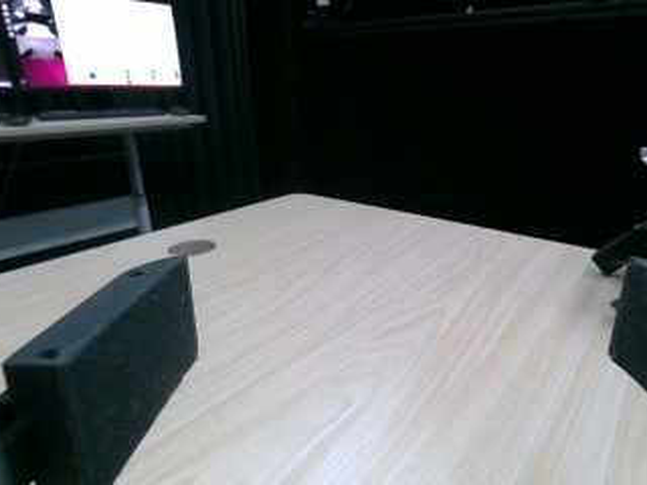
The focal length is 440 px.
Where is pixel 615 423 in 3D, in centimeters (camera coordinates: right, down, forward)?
(15.6, 9.7, 21.9)

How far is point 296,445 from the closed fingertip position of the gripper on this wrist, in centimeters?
14.6

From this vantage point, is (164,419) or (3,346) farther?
(3,346)

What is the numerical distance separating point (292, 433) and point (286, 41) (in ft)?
5.182

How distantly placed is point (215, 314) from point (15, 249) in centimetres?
183.3

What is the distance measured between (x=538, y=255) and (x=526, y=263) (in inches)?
1.12

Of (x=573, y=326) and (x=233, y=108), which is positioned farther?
(x=233, y=108)

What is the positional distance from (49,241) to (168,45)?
97.5cm

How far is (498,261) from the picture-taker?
42.5 centimetres

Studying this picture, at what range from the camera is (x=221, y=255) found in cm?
46.3

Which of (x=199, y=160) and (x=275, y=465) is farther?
(x=199, y=160)

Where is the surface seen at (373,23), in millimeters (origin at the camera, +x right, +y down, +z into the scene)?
(159, -697, 1381)

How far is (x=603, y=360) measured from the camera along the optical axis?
269 mm

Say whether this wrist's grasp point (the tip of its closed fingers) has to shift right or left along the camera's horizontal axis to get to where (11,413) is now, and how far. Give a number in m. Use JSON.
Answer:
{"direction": "left", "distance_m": 0.062}

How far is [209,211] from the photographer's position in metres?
2.677

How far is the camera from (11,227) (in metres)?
1.785

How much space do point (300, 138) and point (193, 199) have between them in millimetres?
1139

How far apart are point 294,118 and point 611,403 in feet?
4.990

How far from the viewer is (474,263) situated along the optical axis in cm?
42.3

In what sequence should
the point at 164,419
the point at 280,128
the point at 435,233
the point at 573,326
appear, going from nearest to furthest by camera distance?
the point at 164,419 < the point at 573,326 < the point at 435,233 < the point at 280,128

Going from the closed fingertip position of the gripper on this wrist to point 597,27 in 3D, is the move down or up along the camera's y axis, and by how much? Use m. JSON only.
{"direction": "up", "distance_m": 0.523}

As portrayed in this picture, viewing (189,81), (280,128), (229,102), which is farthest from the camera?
(229,102)

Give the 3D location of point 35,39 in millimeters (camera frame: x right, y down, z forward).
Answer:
(-1046, -743, 1697)

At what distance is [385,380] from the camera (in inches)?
10.35

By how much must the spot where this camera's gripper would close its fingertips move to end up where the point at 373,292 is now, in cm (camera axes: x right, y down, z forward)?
(2.3, 3.5, 26.2)

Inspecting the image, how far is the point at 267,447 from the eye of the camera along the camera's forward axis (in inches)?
8.66

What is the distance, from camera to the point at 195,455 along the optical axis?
0.716ft
